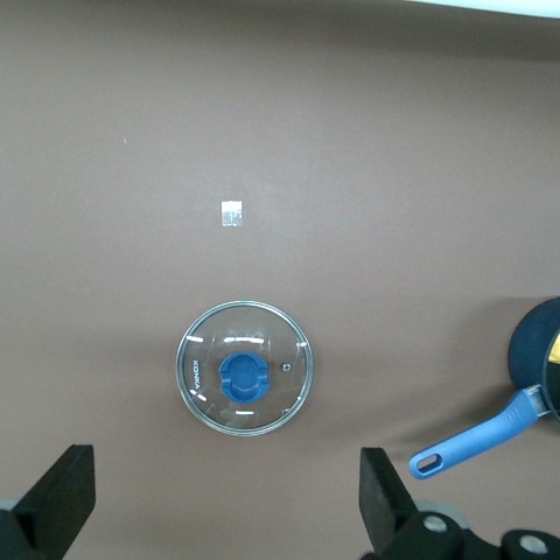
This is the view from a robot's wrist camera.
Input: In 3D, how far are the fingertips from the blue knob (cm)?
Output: 38.3
